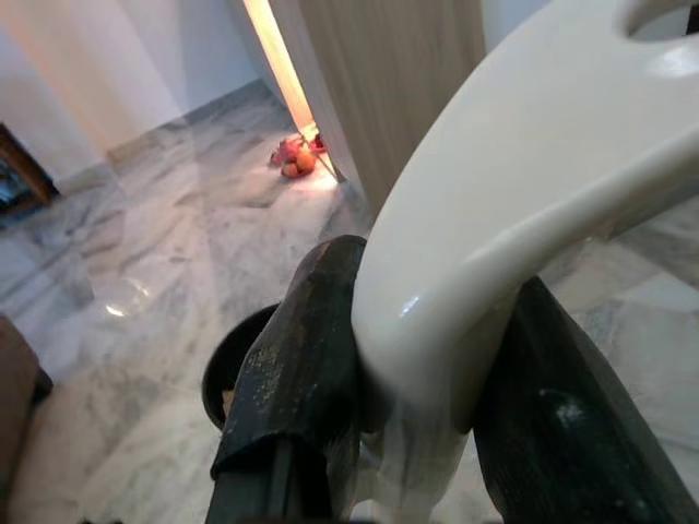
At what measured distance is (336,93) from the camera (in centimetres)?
108.4

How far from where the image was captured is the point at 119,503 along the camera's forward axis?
95.1 centimetres

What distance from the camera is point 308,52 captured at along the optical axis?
3.608 ft

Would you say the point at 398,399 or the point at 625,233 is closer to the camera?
the point at 398,399

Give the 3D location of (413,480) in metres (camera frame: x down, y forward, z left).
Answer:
(0.043, 0.084, -0.012)

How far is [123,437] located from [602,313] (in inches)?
45.17

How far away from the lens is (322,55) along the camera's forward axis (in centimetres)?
101.9

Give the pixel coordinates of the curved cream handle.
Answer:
(513,187)

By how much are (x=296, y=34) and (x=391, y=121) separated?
326 mm

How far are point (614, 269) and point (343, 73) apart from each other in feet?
2.53

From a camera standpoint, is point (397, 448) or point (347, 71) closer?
point (397, 448)

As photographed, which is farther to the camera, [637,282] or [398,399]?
[637,282]

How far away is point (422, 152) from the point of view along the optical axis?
0.06m

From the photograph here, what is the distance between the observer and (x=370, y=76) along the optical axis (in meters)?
1.08

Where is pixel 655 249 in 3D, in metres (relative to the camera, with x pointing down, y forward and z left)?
(-0.013, 1.001, -0.694)

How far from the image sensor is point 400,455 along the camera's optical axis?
0.07m

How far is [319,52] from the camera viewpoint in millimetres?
1017

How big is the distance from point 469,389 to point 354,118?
1.14 meters
